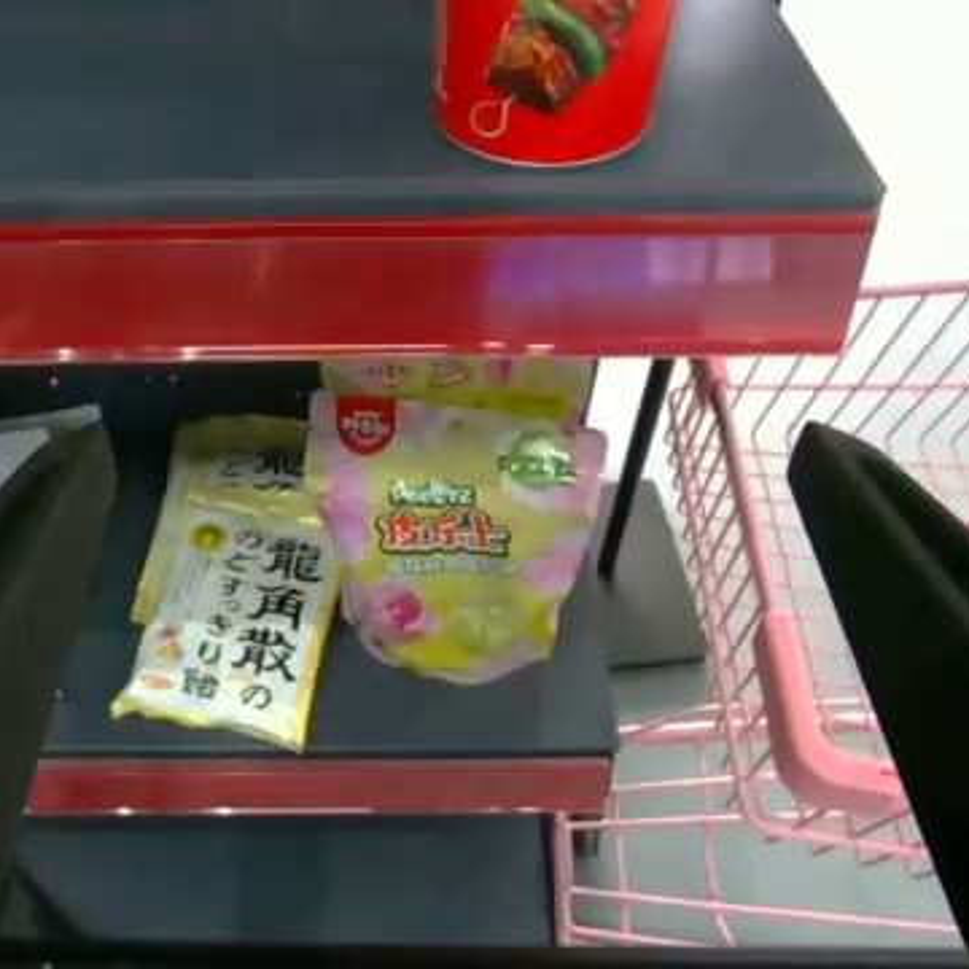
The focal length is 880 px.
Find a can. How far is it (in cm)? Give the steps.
Location: (547, 63)
Opposite edges: (437, 83), (658, 83)
Size in the image = 658 − 437 = 221 px
True size ≈ 6.1 cm
Distance from the camera = focal length × true size ÷ size in the image = 880 × 6.1 ÷ 221 = 24.3 cm
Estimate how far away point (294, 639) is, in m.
0.609
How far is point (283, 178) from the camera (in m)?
0.249
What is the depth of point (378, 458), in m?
0.518
